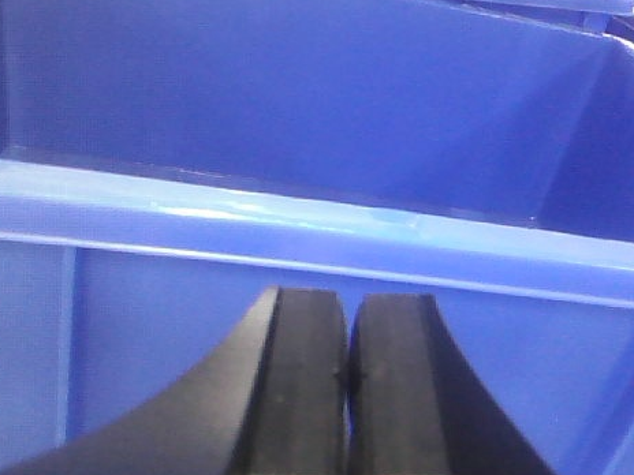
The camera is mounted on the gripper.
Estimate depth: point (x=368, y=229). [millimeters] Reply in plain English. Point (x=368, y=229) has a depth from the camera of 178 mm.
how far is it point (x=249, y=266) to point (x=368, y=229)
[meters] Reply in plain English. Point (x=368, y=229) lies at a distance from point (x=249, y=266) of about 0.038 m.
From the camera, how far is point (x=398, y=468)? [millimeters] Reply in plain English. The range from the camera to point (x=398, y=468) is 74 mm.
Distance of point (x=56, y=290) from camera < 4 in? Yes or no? No
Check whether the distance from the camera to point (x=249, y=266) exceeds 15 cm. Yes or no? Yes
